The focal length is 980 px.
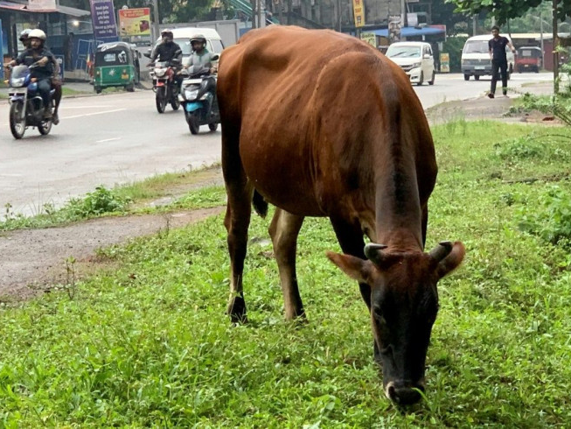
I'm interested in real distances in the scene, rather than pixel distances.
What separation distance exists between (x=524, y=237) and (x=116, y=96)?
28658 mm

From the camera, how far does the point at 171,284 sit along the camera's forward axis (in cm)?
660

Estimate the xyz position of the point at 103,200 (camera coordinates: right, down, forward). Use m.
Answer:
(-1.95, -0.15, 10.50)

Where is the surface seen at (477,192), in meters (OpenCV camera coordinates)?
(1.91, -0.22, 9.74)

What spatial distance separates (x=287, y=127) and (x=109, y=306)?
1726mm

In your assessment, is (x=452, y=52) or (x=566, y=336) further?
(x=452, y=52)

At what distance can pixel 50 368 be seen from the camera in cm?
462

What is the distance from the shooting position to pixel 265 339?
17.1 feet

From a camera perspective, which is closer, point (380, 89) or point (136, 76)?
point (380, 89)

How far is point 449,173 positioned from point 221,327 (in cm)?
658

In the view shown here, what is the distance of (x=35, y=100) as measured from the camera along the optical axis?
17.5m

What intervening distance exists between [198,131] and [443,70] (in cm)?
4569

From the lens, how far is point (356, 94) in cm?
472

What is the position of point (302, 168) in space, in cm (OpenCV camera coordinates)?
(9, -24, 514)

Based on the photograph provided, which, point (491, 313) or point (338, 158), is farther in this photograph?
point (491, 313)

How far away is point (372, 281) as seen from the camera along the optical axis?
13.0 feet

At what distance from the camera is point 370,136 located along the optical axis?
14.8ft

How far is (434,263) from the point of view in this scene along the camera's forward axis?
12.9 ft

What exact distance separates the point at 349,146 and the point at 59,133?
14921 mm

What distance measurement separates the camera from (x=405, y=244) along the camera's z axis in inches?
159

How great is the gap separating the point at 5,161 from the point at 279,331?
1009 centimetres

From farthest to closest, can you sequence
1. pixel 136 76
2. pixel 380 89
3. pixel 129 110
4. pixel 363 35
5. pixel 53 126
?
pixel 363 35, pixel 136 76, pixel 129 110, pixel 53 126, pixel 380 89

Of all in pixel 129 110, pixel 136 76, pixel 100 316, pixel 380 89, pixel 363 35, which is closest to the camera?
pixel 380 89
